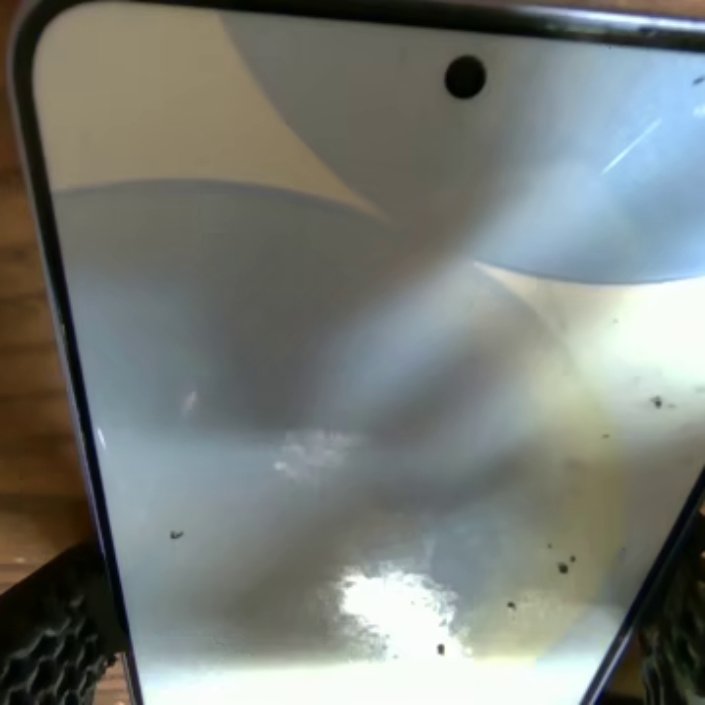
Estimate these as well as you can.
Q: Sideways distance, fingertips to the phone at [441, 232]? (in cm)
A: 1.0 right
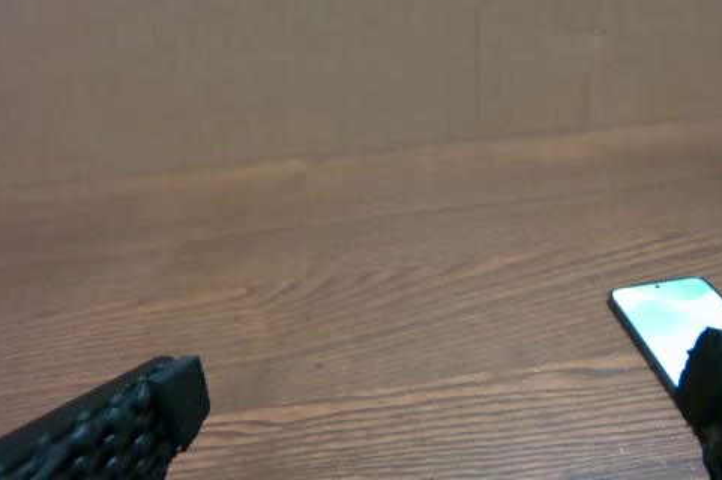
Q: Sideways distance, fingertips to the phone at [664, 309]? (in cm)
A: 16.4 right
